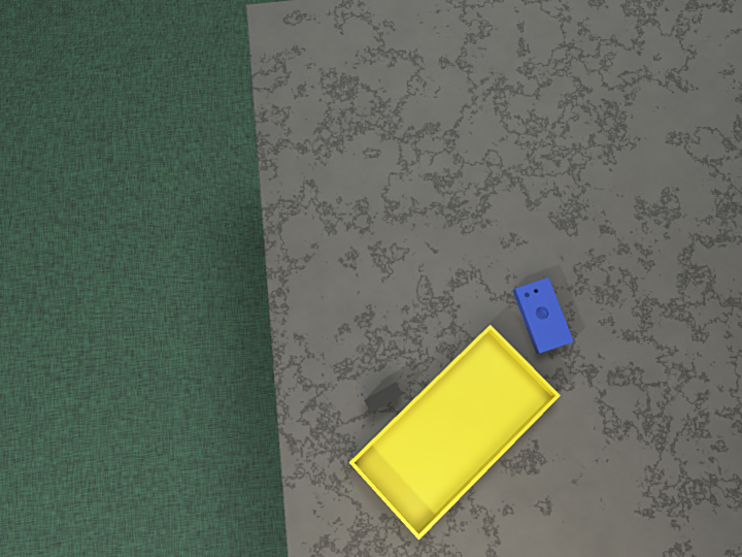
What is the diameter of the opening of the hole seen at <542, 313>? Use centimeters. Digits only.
2.0
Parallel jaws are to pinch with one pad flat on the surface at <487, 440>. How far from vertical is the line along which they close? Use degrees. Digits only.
0
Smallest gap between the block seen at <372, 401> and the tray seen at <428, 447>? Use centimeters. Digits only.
1.7
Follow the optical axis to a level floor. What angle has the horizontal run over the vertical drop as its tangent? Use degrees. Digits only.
11
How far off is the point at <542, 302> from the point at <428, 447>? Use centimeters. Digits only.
28.9
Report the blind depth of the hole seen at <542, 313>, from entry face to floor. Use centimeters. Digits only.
0.8
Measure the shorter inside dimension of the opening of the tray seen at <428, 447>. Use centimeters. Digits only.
14.0
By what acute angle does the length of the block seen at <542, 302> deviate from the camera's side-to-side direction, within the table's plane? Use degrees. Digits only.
72
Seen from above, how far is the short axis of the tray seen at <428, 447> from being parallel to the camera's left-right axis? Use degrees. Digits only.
48
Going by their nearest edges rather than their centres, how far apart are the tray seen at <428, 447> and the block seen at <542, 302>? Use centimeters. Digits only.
2.6
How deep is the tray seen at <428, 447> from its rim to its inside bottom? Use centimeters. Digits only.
2.5
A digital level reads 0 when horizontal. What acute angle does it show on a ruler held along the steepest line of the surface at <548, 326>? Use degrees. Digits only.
0
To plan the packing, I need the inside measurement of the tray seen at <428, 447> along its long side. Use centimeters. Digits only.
29.2
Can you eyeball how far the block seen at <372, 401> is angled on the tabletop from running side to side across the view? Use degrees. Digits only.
29
